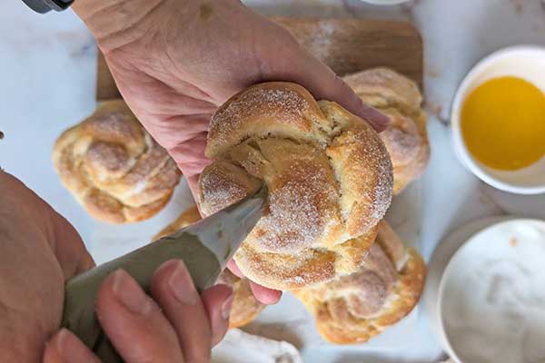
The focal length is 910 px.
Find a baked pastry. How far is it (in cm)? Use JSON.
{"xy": [299, 182], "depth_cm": 43.1}
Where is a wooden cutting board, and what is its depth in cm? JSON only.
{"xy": [336, 47], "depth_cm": 62.6}
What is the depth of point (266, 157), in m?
0.44
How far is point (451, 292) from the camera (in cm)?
61.6
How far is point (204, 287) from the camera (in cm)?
36.8
